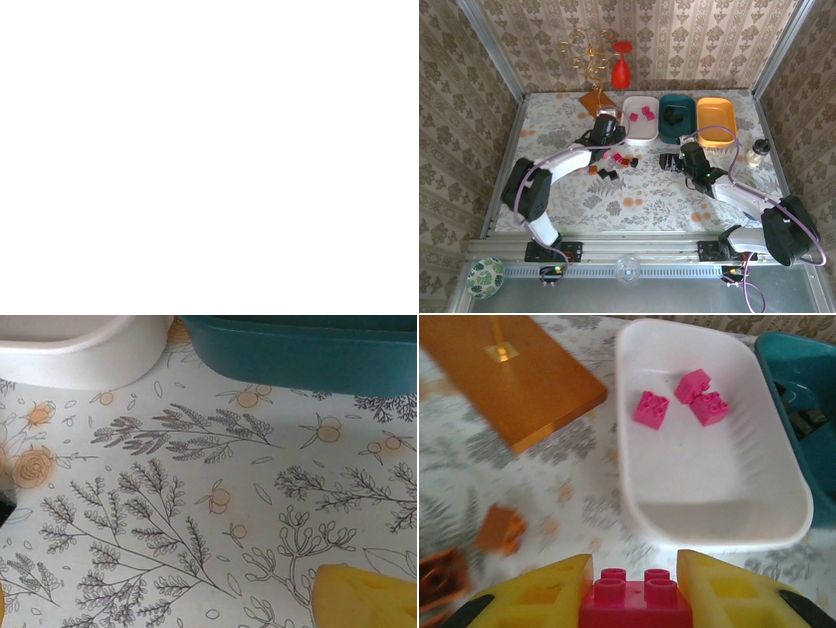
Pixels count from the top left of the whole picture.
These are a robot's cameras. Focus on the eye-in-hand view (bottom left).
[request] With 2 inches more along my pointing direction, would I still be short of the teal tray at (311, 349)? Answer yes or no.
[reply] Yes.
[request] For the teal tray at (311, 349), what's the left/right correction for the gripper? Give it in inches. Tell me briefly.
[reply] 2.6 inches right, more or less.
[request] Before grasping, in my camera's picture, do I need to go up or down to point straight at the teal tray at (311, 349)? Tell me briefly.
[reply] Should be up.
